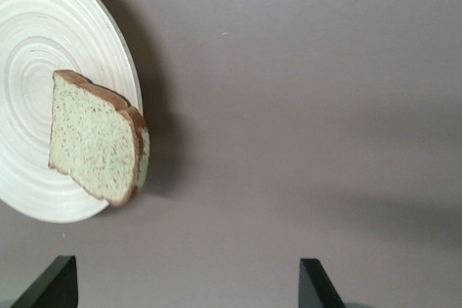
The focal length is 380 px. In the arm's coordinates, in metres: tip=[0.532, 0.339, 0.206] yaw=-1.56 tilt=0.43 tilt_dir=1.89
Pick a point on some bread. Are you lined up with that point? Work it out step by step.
Bread: at (100, 134)
Going straight down, the gripper lands at: (292, 143)
Error right in the picture ≈ -0.182 m
Error up in the picture ≈ 0.003 m
Picture right, in the arm's axes = (cos(yaw), sin(yaw)) = (cos(-1.56), sin(-1.56)) = (0.011, -1.000)
Picture up, in the arm's axes = (-sin(yaw), cos(yaw)) = (1.000, 0.011)
Move = error right · picture right + error up · picture up = -0.182 · (0.011, -1.000) + 0.003 · (1.000, 0.011) = (0.001, 0.182) m
Goal = tip + move = (0.532, 0.339) + (0.001, 0.182) = (0.533, 0.521) m
Length of the move = √(0.001² + 0.182²) = 0.182 m
Lined up (within 0.02 m)? 0.182 ≥ 0.02, so no
